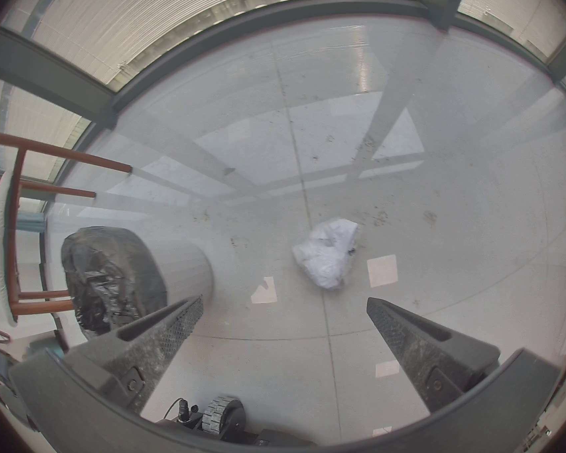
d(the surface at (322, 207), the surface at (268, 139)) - 0.195 meters
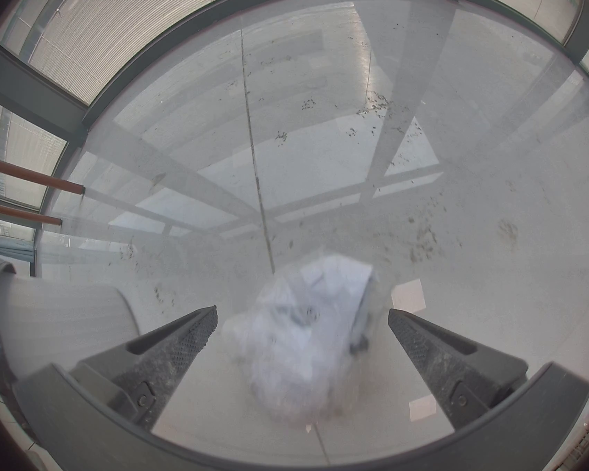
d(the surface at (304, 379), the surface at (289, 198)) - 0.149 meters
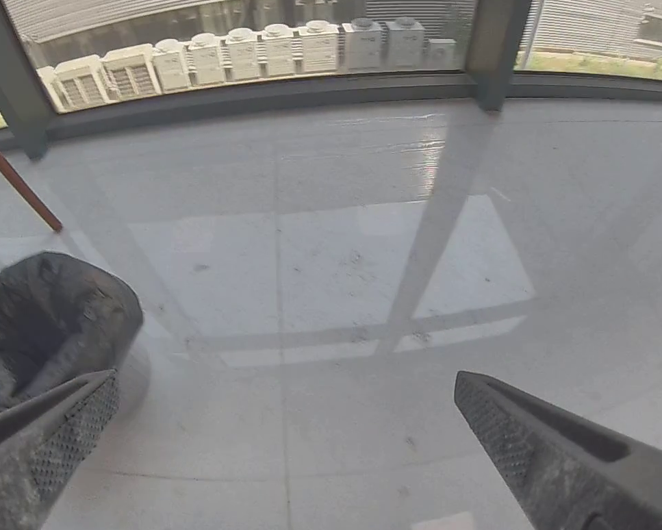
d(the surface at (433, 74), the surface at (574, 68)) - 0.603 meters
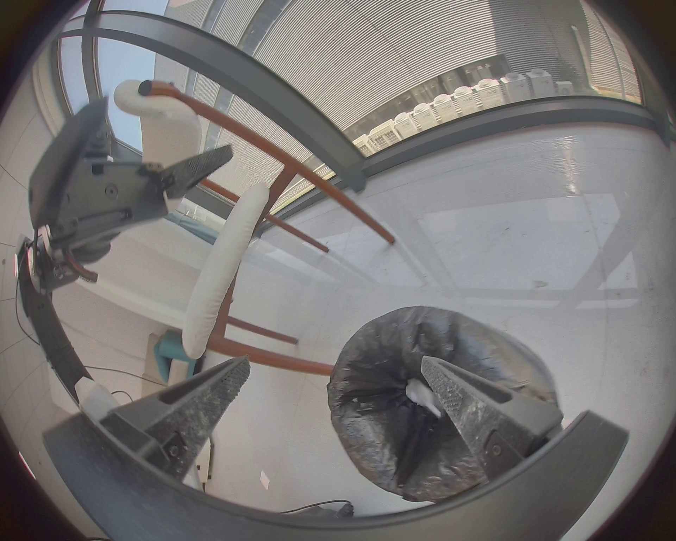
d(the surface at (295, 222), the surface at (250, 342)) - 0.879 meters
